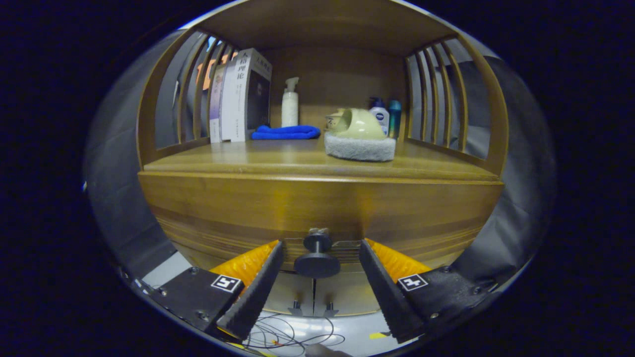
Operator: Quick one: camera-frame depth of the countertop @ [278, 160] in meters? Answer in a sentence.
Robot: I'd say 0.133 m.
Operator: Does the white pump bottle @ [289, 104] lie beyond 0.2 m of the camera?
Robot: yes
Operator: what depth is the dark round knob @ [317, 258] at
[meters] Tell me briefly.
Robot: 0.108 m.
